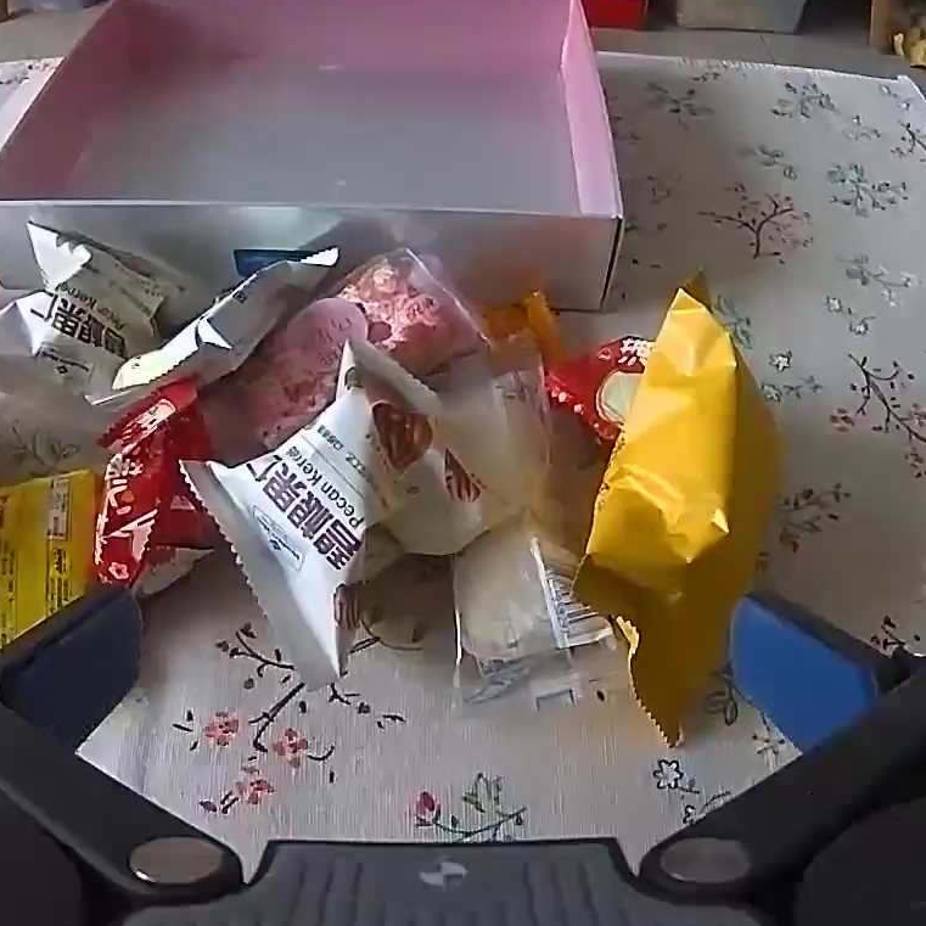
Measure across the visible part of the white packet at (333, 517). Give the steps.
Actual size ≈ 6.2 cm
Endpoints: (248, 581), (428, 447)
Size in pixels = √((428 - 248)² + (581 - 447)²) = 224 px
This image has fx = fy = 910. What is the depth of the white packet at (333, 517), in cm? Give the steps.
Depth = focal length × actual size / size in pixels = 910 × 6.2 / 224 = 25.2 cm
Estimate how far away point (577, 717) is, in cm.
24.4
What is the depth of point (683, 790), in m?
0.228
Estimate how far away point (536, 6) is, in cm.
45.4
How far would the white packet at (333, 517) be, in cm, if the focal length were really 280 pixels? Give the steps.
Depth = focal length × actual size / size in pixels = 280 × 6.2 / 224 = 7.8 cm
